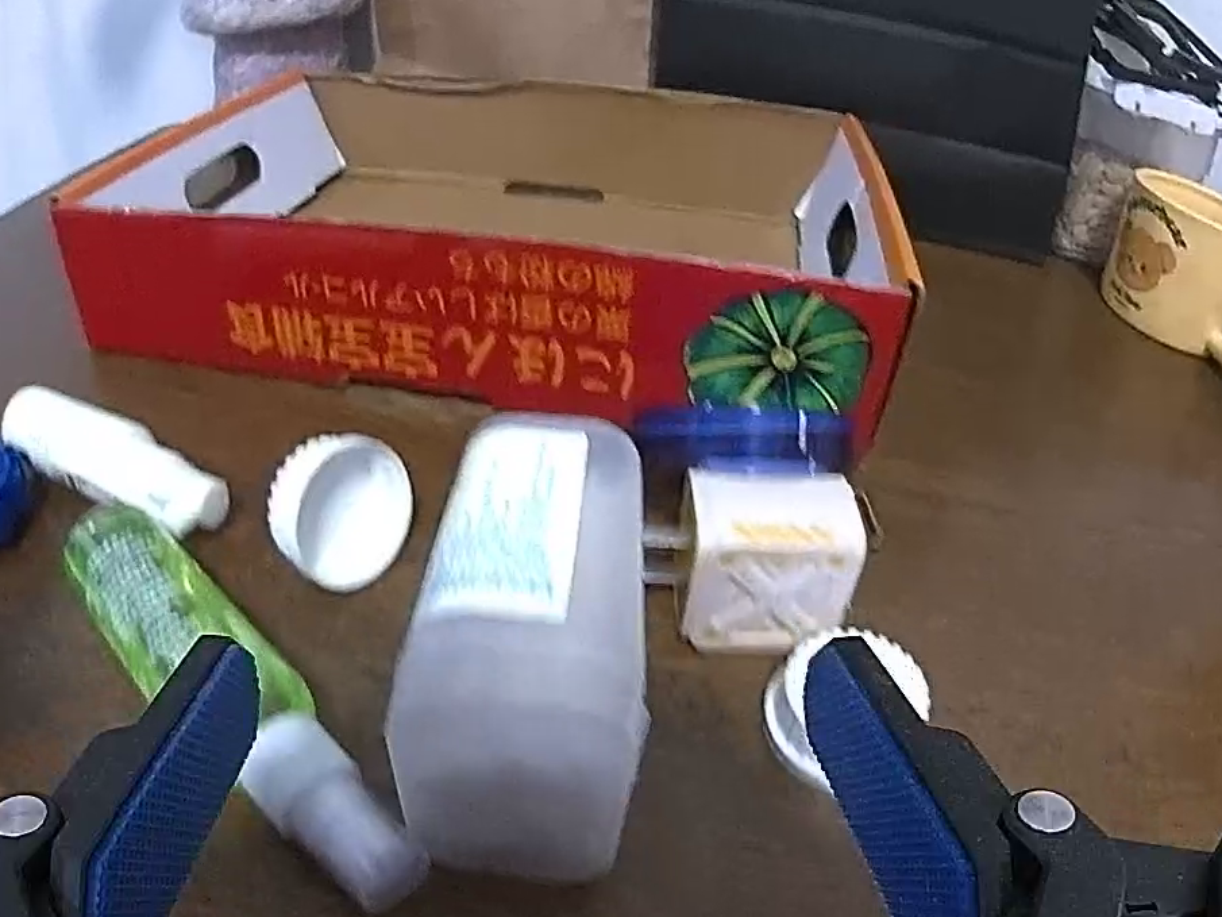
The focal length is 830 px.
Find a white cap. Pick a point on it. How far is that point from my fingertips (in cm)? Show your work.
Where the fingertips would meet: pixel (540, 645), depth ≈ 12.9 cm
White cap: pixel (340, 511), depth ≈ 22.1 cm
Ahead = object depth − fingertip depth = 22.1 − 12.9 = 9.2 cm
Right of the fingertips ≈ -5.3 cm
Down from the fingertips ≈ -1.1 cm
Total distance = √(ahead² + right² + down²) = √(9.2² + (-5.3)² + (-1.1)²) = 10.7 cm
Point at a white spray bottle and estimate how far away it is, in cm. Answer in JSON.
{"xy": [108, 454], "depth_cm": 23.2}
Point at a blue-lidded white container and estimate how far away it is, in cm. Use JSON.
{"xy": [756, 508], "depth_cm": 19.5}
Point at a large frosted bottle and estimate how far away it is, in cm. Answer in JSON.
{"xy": [527, 650], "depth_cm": 13.1}
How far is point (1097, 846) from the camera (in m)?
0.06
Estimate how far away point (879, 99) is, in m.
0.41
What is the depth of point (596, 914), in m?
0.15
